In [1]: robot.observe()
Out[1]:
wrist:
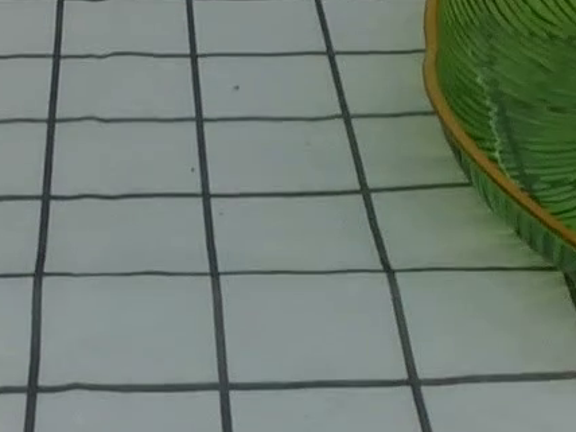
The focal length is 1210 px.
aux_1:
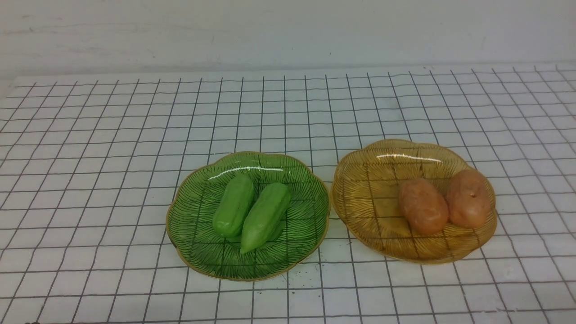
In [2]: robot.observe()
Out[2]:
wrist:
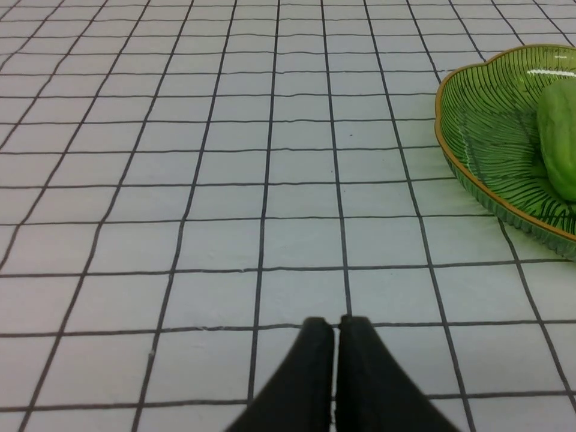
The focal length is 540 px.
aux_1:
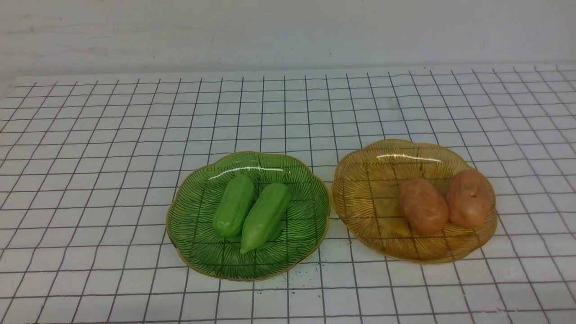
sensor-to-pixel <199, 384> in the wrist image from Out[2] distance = 0.248 meters
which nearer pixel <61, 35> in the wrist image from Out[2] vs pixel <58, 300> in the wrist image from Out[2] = pixel <58, 300> in the wrist image from Out[2]
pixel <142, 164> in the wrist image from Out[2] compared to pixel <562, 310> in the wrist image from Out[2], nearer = pixel <562, 310> in the wrist image from Out[2]
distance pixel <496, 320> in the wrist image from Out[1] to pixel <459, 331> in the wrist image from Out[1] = 0.011 meters
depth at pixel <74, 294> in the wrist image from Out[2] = 0.291 meters
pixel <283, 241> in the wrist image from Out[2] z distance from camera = 0.315 meters
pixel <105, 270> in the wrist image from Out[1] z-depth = 0.326 meters
